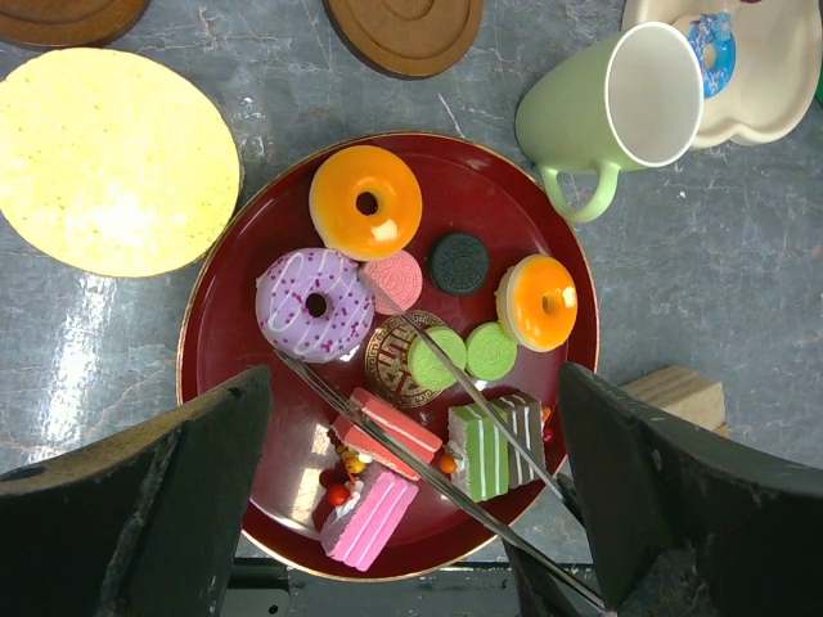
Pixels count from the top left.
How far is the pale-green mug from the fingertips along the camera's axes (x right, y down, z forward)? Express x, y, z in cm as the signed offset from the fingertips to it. [14.4, -15.6, 19.3]
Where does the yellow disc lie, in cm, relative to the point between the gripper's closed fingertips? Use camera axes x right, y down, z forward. [-13.9, -8.9, 8.8]
